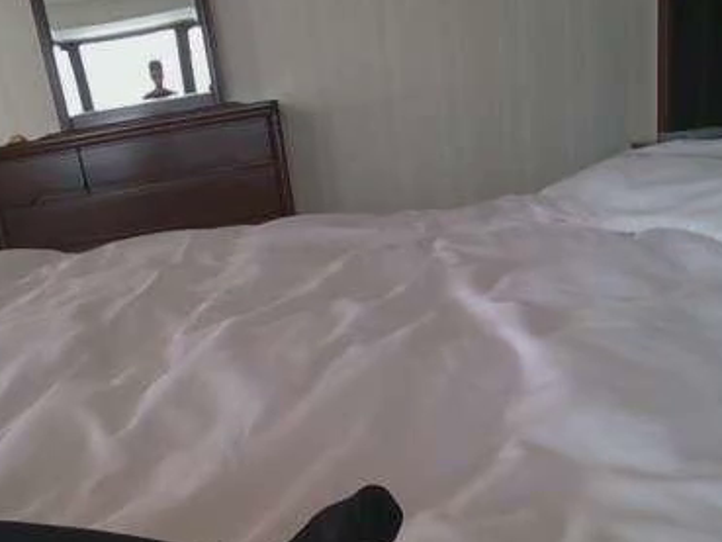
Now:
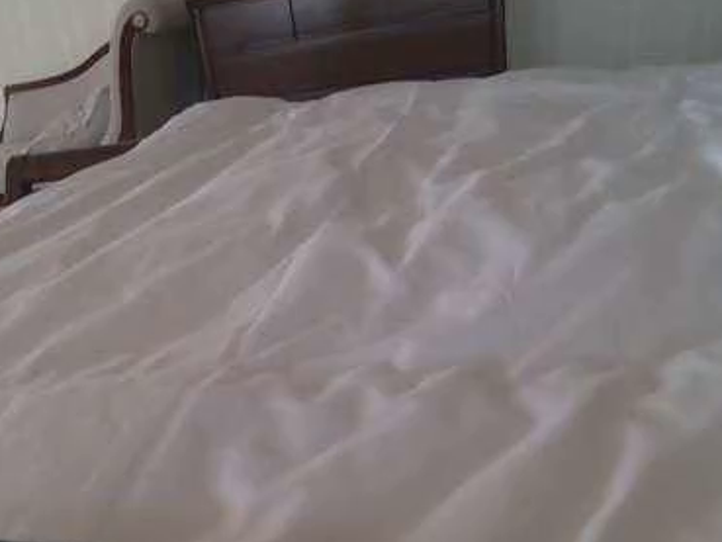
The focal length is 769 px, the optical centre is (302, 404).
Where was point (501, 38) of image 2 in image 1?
[286, 187]
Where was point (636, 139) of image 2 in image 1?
[390, 279]
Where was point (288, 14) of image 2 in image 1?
[79, 169]
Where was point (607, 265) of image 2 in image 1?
[343, 416]
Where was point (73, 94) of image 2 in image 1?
out of view
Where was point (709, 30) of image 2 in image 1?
[468, 180]
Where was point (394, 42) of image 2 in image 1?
[185, 193]
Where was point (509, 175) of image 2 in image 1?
[260, 321]
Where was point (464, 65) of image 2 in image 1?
[255, 214]
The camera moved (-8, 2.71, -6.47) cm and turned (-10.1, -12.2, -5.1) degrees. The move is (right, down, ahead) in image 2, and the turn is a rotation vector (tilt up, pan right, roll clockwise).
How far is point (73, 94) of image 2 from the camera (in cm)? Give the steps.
Same point in image 1: out of view, so can't triangulate
Depth ≈ 346.8 cm
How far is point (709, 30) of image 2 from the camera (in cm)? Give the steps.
Same point in image 1: (468, 180)
Lens distortion: small
Corrected for the turn = (468, 180) rotated by (10.1, 12.2, 5.1) degrees = (700, 24)
Parallax in x = 700 − 709 = -9 px, too small to triangulate
Depth ≈ 292.2 cm
